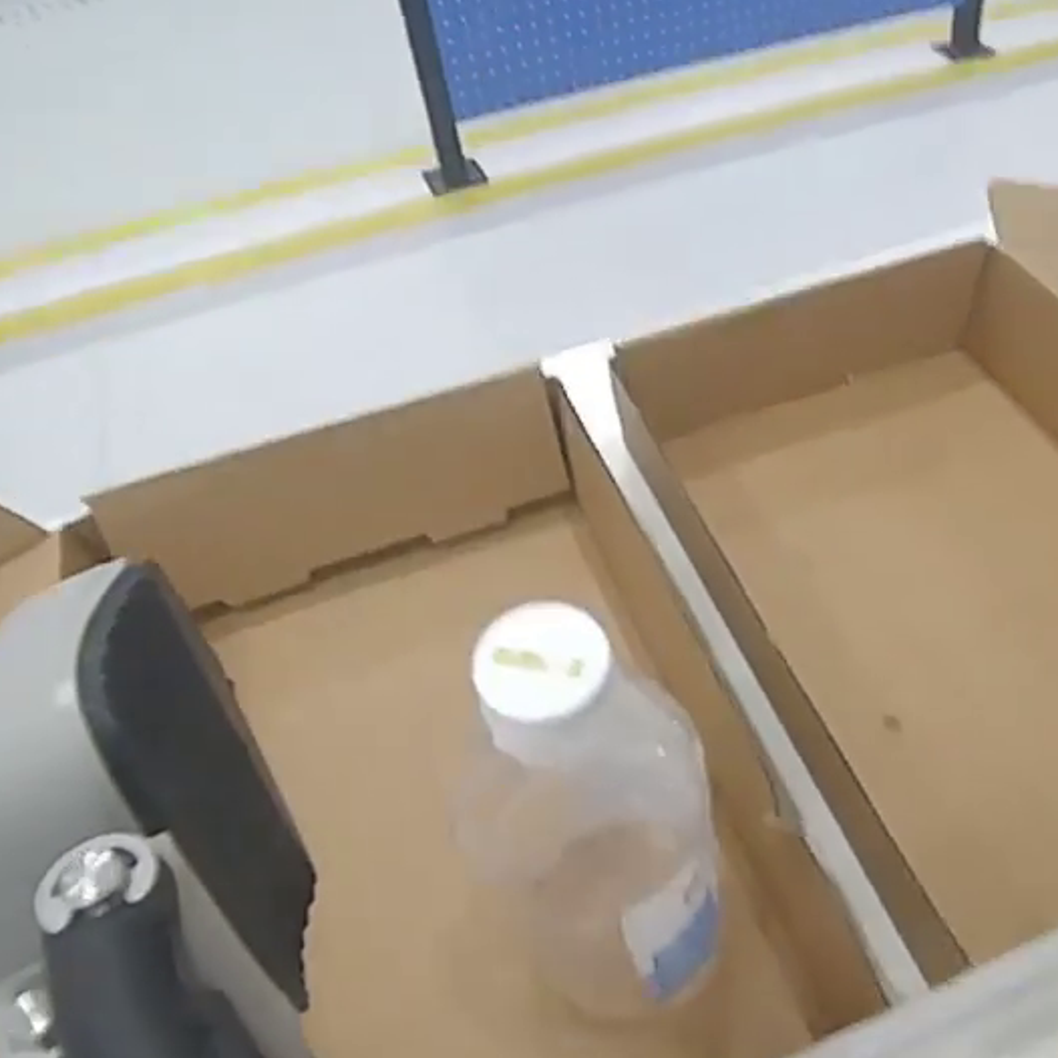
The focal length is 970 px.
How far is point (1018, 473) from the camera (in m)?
0.48
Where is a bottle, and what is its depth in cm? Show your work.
Pixel: (600, 839)
Opposite edges: (462, 829), (709, 786)
Size in pixels = √((709 − 462)² + (829 − 786)²) = 251 px
Real size ≈ 6.2 cm
Depth = focal length × real size / size in pixels = 970 × 6.2 / 251 = 24.0 cm
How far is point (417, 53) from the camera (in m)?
2.16
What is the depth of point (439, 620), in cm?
43.6
